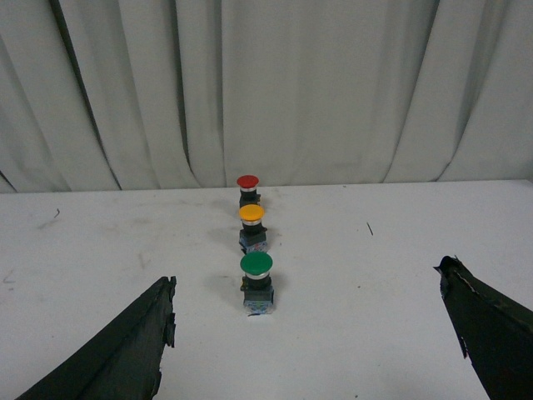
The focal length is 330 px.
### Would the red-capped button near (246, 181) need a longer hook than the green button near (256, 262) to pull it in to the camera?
yes

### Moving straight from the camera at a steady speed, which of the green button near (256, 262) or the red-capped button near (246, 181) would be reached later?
the red-capped button

